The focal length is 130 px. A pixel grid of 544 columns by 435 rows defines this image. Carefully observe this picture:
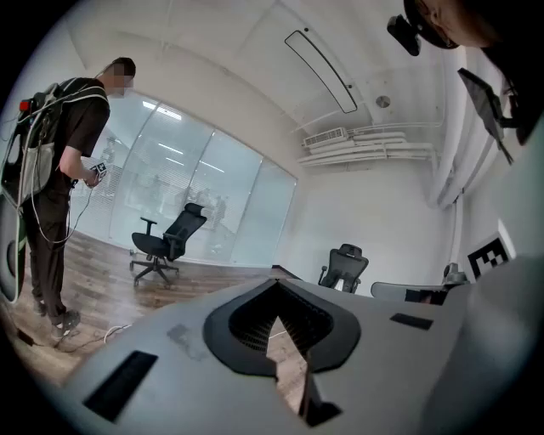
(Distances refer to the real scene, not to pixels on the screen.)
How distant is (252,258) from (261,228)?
0.71 meters

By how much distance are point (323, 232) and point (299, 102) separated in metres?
2.63

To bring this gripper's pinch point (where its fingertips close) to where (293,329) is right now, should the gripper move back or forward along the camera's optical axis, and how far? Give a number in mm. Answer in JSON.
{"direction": "back", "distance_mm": 30}

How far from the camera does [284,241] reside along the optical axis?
10.425ft

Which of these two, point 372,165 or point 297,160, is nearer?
point 372,165

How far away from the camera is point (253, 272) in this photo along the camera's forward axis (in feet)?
8.17

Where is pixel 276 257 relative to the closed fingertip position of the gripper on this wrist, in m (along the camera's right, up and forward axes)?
(0.062, -0.950, 3.020)

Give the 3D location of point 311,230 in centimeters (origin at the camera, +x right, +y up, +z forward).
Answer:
(85.0, -30.8, 282.4)

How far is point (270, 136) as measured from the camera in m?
2.46

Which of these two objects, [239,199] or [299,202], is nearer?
[239,199]

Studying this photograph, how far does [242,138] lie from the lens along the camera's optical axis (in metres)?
2.14

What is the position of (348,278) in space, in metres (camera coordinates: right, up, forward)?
(0.952, -0.788, 1.424)

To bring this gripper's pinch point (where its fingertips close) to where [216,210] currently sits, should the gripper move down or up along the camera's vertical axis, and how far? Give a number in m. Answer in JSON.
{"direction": "up", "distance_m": 0.172}

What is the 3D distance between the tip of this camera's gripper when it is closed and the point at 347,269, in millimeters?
1745

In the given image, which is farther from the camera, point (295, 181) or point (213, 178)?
point (295, 181)

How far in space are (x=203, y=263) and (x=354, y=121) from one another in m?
3.88

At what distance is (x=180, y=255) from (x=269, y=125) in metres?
2.86

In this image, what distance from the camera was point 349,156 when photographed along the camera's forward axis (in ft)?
6.96

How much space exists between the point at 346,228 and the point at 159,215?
10.562 ft

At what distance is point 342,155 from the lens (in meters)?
2.23

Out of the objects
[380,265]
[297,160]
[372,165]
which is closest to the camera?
[380,265]

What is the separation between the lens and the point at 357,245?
6.676 ft

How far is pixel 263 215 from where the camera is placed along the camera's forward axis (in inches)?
106.53

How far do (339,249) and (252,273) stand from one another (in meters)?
1.69

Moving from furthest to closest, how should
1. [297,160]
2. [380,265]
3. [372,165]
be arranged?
[297,160] > [372,165] > [380,265]

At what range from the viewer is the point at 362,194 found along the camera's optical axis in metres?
2.18

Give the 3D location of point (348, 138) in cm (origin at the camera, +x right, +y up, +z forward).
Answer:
(139.1, 147.1, 196.1)
